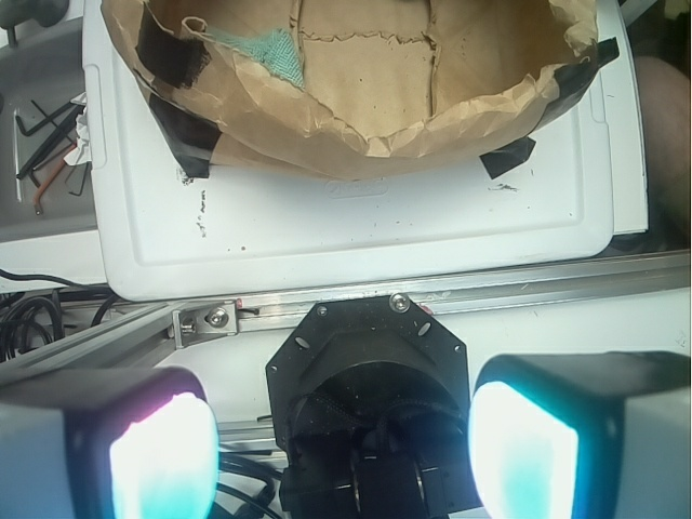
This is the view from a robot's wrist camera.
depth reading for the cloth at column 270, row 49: 0.268 metres
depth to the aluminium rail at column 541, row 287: 0.288 metres
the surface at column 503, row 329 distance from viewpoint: 0.288 metres
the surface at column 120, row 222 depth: 0.299 metres
